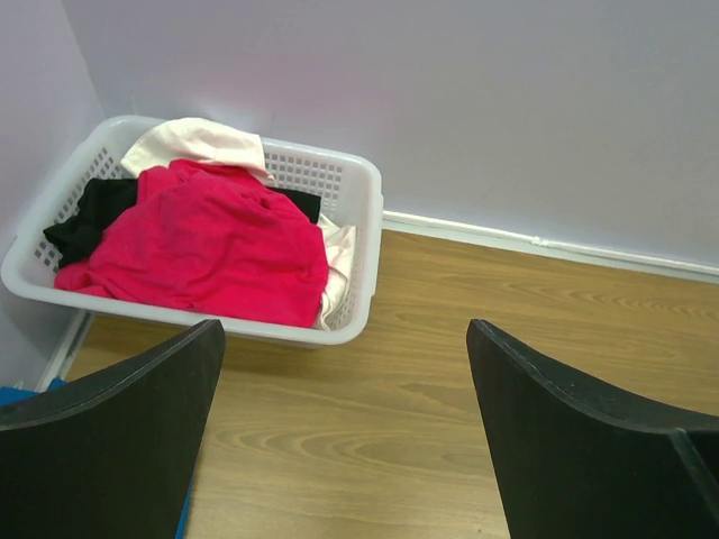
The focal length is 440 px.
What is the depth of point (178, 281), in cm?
42.7
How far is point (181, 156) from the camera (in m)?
0.55
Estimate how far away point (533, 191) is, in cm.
61.2
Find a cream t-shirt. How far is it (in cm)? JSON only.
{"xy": [197, 139], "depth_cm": 54.1}
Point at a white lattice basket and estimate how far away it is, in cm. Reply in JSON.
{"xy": [354, 191], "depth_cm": 57.2}
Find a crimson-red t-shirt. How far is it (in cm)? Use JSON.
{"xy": [202, 240], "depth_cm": 43.0}
